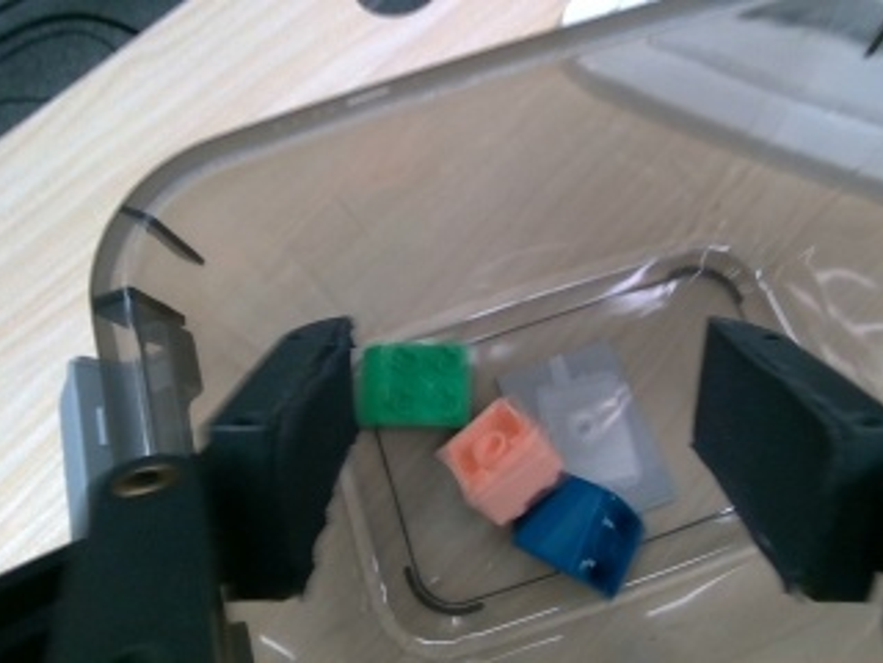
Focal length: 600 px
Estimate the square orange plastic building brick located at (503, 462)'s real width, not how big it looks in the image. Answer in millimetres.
36mm

